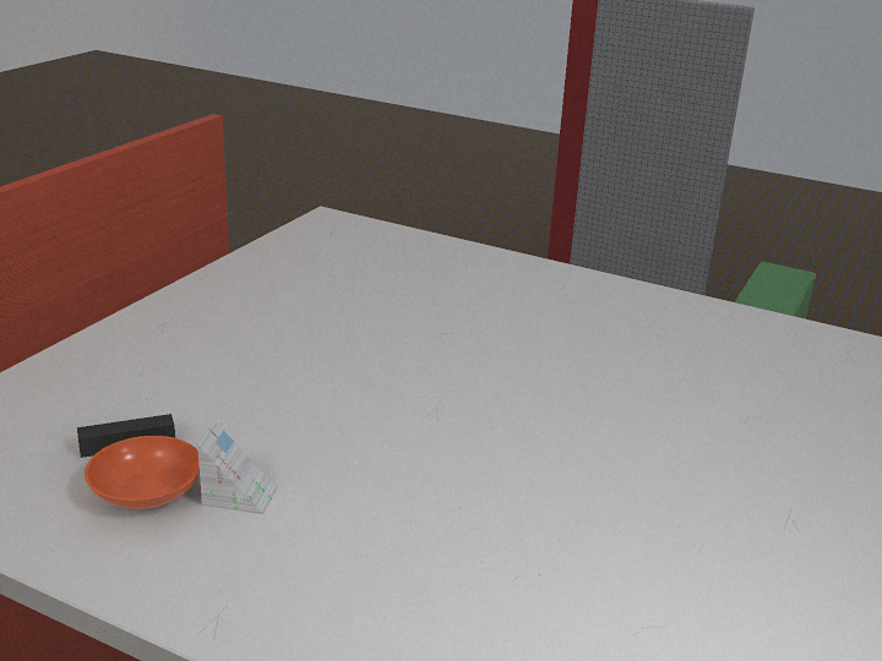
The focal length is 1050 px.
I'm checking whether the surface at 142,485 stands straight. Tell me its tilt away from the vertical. 90°
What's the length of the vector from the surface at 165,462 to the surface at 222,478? 10 cm
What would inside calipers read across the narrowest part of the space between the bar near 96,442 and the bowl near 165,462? 2 cm
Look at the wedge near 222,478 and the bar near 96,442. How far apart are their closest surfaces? 9 cm
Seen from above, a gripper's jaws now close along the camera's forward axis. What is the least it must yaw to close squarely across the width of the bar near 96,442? 21°
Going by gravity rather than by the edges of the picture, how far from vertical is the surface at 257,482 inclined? 42°
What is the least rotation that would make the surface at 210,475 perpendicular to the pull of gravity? 90°
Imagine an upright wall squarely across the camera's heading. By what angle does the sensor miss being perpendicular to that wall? 63°
